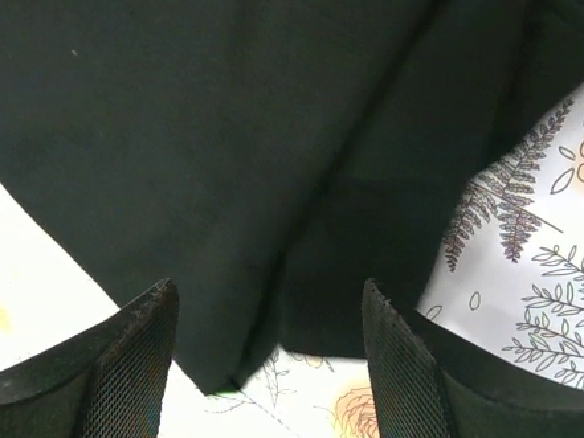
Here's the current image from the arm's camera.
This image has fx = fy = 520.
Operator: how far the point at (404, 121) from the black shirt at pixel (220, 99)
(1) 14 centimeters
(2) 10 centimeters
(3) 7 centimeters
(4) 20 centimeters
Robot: 3
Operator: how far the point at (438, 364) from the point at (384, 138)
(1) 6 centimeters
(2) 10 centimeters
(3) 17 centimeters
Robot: 2
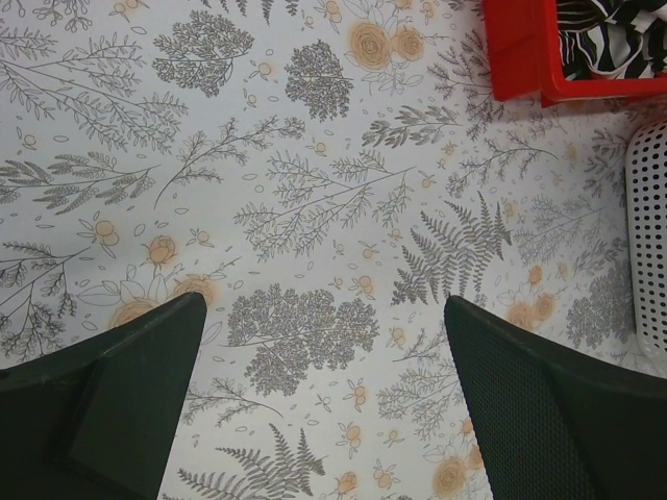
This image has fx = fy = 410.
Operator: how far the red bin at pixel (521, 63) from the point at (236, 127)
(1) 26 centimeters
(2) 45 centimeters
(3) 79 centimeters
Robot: 1
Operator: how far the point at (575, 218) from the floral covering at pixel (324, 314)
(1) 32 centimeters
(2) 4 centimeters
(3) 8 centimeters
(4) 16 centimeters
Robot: 1
